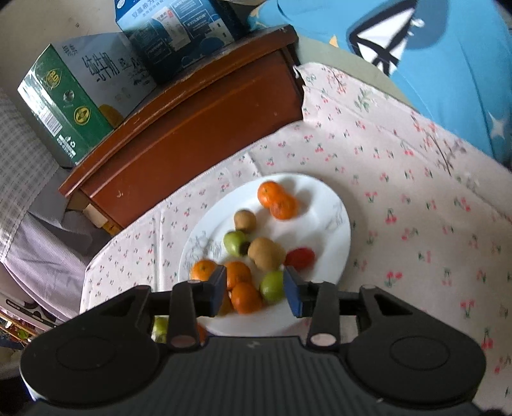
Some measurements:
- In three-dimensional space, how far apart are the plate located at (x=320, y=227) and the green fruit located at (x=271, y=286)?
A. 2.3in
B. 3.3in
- B
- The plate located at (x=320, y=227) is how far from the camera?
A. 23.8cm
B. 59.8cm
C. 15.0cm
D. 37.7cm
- A
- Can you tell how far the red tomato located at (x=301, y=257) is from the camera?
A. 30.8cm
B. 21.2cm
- B
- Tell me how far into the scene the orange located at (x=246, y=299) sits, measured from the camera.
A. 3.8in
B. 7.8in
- B
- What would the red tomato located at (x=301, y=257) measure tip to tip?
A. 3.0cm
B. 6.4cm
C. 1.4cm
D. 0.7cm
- A
